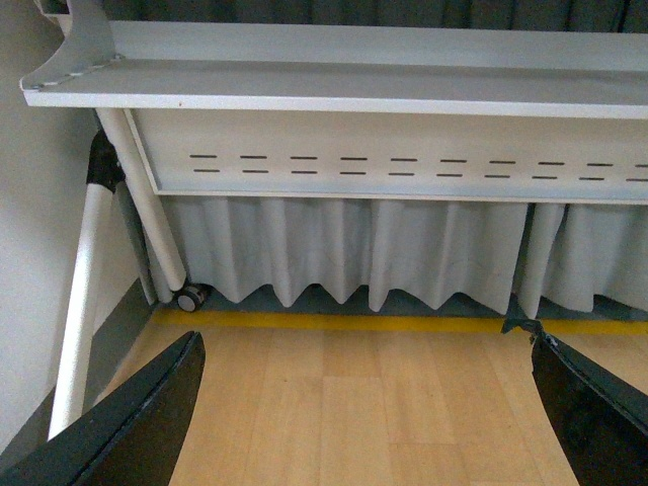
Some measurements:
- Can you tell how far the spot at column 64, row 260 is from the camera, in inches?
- 28.2 inches, roughly.
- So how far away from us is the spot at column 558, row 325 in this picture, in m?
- 0.898 metres, roughly.
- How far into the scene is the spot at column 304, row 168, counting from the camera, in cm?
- 72.3 centimetres.
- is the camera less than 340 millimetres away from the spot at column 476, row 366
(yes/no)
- No.
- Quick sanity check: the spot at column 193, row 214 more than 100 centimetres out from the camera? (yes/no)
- No.
